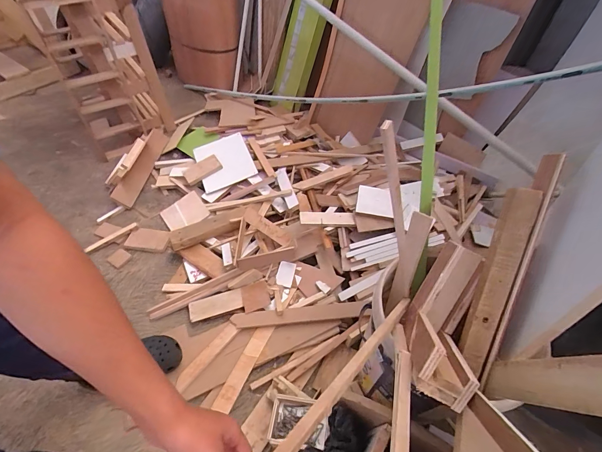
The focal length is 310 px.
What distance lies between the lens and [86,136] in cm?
150.9

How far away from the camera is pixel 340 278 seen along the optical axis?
0.985 meters

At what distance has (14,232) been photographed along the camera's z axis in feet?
0.881

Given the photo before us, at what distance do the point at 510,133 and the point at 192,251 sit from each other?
1.393 m

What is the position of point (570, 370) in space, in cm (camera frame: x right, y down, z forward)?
(29.1, 15.6, 33.2)

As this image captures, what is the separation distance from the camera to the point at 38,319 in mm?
286

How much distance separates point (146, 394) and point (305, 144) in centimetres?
132.8

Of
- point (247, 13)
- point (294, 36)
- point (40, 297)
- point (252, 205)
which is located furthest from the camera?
point (247, 13)

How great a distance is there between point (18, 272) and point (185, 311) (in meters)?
0.722

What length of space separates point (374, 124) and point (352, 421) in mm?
1335

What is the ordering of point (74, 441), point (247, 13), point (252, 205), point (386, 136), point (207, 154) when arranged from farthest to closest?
point (247, 13)
point (207, 154)
point (252, 205)
point (74, 441)
point (386, 136)

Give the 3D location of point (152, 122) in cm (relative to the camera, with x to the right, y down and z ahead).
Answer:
(-74.0, -51.7, 153.5)

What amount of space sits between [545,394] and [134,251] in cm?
114.5

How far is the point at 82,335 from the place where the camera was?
11.63 inches

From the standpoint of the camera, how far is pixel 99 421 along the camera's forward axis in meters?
0.781

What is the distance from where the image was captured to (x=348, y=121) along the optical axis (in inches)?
64.00

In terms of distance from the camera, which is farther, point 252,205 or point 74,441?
point 252,205

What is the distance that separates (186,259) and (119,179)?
483 millimetres

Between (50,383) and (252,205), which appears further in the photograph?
(252,205)

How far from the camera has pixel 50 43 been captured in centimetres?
126.6

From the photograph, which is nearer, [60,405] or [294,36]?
[60,405]

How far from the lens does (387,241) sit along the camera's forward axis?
0.985m

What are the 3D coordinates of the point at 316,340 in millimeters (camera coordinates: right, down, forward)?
(46, 326, 880)
